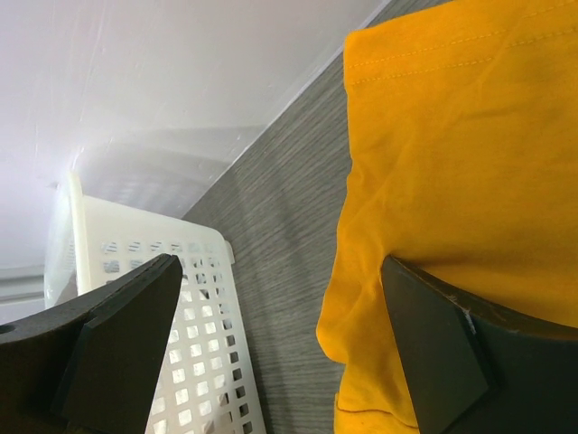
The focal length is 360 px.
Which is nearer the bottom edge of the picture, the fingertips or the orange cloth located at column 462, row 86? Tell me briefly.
The fingertips are nearer the bottom of the picture than the orange cloth located at column 462, row 86.
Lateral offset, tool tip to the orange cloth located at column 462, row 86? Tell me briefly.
Maybe 6.6 cm to the right.
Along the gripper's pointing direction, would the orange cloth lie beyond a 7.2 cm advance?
No.
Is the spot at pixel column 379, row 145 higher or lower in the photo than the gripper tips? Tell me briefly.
In the photo, the spot at pixel column 379, row 145 appears higher than the gripper tips.
